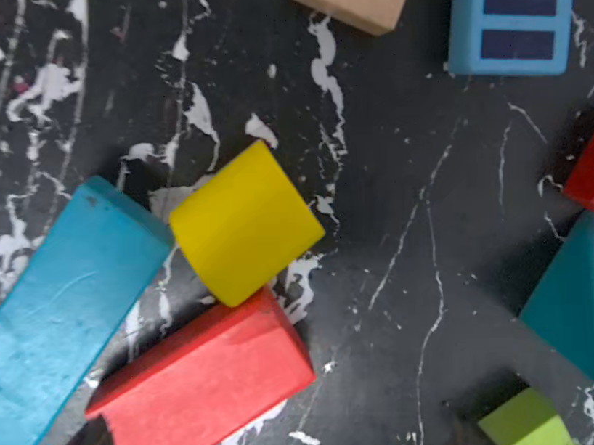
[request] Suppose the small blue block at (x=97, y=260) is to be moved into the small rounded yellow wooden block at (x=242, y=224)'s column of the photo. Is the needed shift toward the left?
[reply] no
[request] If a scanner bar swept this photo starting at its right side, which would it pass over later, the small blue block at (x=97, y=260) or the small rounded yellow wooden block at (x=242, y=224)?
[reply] the small blue block
